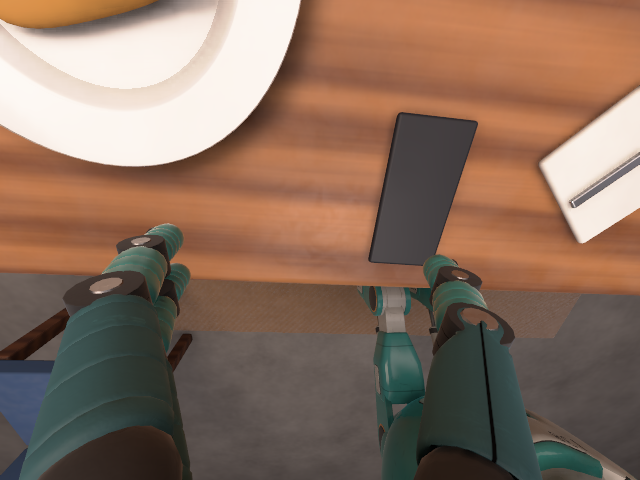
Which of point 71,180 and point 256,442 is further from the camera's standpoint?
point 256,442

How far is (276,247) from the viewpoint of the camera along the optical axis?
0.26 m

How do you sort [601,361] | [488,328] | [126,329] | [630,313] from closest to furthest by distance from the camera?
[126,329] → [488,328] → [630,313] → [601,361]

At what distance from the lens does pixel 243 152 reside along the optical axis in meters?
0.22

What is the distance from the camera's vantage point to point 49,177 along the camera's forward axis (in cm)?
22.4

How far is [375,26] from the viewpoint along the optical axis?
0.19m

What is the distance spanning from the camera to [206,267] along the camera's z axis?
27.1cm

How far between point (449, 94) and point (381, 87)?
0.213ft

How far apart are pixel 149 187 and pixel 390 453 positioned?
0.59 m

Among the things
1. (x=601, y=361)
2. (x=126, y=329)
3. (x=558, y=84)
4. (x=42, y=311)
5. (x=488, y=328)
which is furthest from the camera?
(x=601, y=361)

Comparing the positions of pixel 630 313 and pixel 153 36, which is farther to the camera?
pixel 630 313

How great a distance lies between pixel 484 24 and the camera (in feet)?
0.63

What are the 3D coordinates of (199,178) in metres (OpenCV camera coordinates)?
(-0.123, -0.063, 0.231)

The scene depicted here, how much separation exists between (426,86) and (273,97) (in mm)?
141

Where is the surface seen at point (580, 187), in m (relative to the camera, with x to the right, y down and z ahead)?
(0.281, -0.057, 0.243)

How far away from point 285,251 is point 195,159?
132mm

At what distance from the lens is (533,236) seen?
0.27 m

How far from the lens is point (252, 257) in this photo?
0.27 m

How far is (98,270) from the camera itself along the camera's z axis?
0.27 meters

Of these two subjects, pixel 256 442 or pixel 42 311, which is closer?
pixel 42 311

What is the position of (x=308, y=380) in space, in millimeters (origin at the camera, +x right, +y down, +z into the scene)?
(-73, 887, 1422)

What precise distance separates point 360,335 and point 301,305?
15.88 inches

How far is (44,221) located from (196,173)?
0.580 feet
